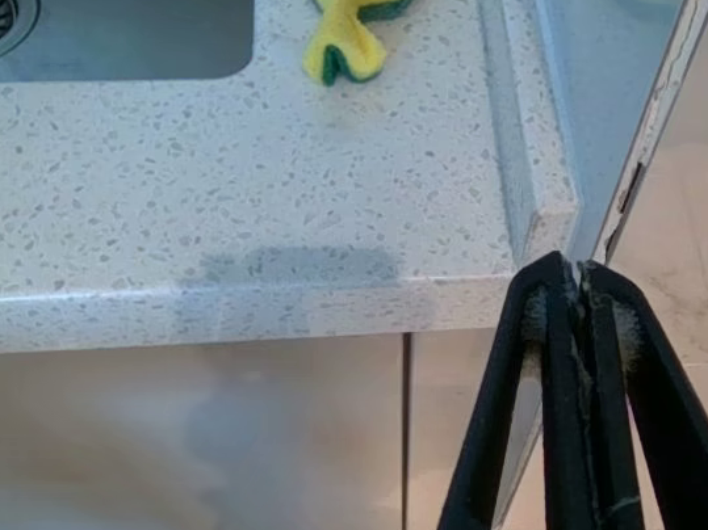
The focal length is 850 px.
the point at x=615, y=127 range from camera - 236 mm
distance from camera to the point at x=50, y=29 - 683 mm
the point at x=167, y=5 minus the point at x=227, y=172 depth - 356 mm
